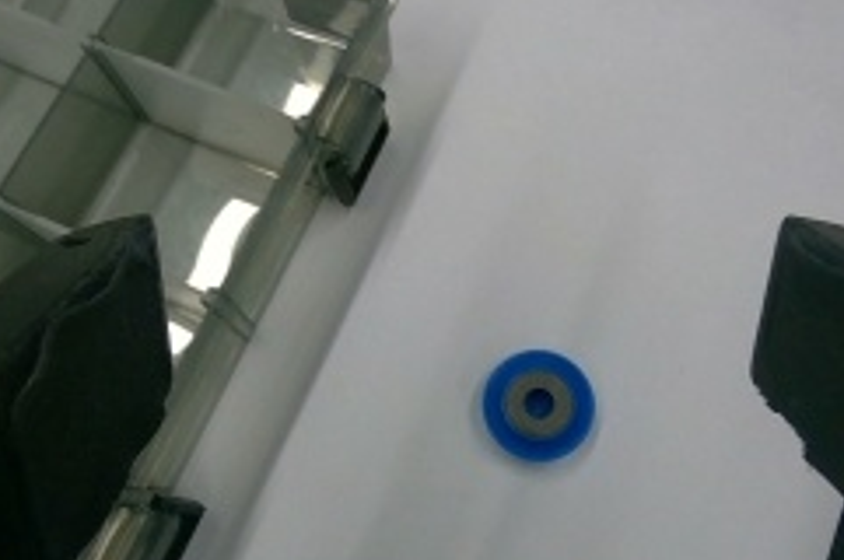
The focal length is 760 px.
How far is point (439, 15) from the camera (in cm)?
24.3
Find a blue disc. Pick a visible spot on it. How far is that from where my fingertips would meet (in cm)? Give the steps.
Where the fingertips would meet: pixel (447, 257), depth ~ 10.8 cm
Blue disc: pixel (541, 393), depth ~ 20.3 cm
Ahead = object depth - fingertip depth = 20.3 - 10.8 = 9.5 cm
Right of the fingertips ~ 2.9 cm
Down from the fingertips ~ 3.2 cm
Straight-line distance = sqrt(ahead**2 + right**2 + down**2) = sqrt(9.5**2 + 2.9**2 + 3.2**2) = 10.4 cm
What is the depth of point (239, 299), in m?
0.190
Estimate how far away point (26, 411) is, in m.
0.067
